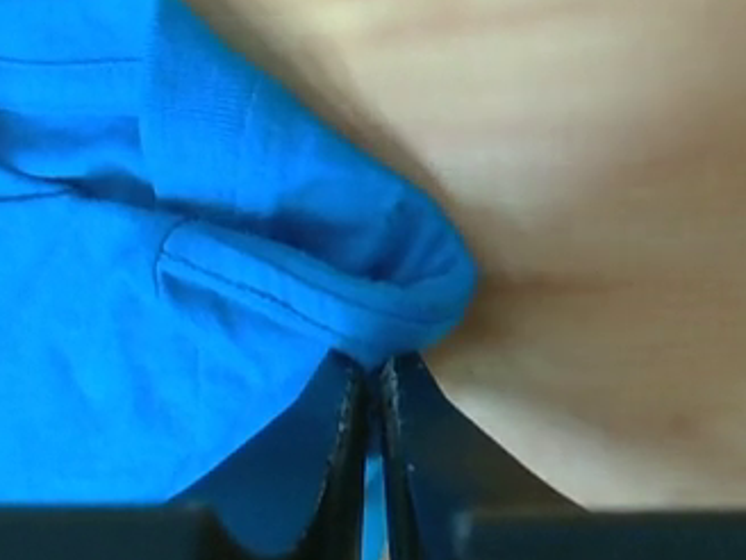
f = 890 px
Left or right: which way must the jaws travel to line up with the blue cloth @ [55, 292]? left
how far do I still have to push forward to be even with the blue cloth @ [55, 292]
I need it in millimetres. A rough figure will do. 23 millimetres
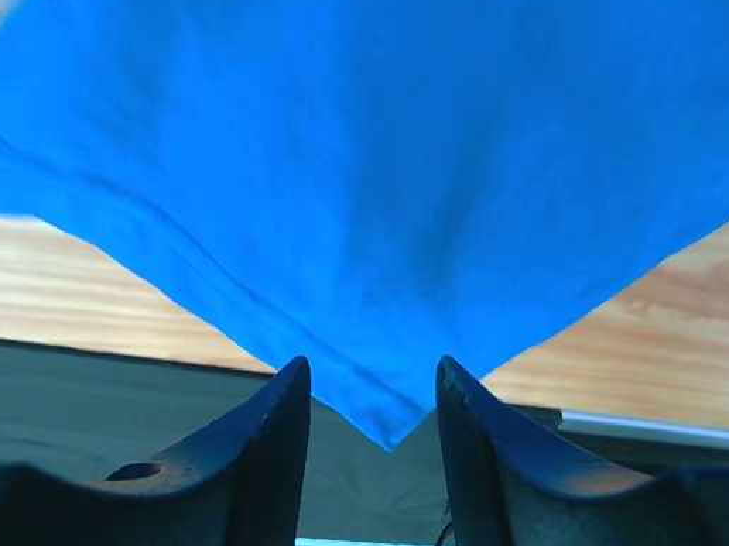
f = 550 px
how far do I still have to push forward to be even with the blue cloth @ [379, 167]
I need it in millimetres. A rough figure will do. 29 millimetres
